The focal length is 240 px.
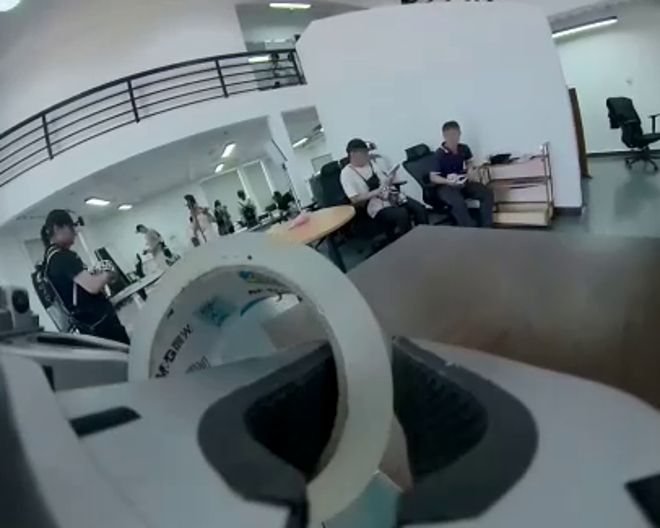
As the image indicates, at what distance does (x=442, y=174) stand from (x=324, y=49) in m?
3.19

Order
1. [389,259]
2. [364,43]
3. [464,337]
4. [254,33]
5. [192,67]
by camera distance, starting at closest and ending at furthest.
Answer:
[464,337]
[389,259]
[364,43]
[192,67]
[254,33]

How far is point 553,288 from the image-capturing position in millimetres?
445

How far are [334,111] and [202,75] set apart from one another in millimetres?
2443

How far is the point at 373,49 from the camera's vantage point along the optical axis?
256.4cm

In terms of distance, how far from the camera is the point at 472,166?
2331 mm

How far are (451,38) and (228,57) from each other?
12.363 ft

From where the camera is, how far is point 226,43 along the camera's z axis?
10.950ft

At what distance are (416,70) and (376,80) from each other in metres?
0.71

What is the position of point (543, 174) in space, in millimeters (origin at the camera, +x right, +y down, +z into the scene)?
(2061, -804, 1722)

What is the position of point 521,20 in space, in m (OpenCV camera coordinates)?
(1.724, -2.232, 1.145)

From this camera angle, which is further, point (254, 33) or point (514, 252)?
point (254, 33)

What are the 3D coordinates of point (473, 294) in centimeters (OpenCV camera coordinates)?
(36.5, 9.1, 56.9)

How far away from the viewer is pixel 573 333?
1.096ft

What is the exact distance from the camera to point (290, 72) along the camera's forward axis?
13.401 feet

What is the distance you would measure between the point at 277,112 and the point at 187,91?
1.62 m

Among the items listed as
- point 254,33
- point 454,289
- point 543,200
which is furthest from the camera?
point 254,33

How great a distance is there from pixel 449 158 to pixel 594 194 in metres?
2.03

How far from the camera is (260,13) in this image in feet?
13.45

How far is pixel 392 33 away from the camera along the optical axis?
2216mm

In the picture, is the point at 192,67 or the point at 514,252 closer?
the point at 514,252

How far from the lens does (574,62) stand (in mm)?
1985

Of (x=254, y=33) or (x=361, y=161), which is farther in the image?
(x=254, y=33)
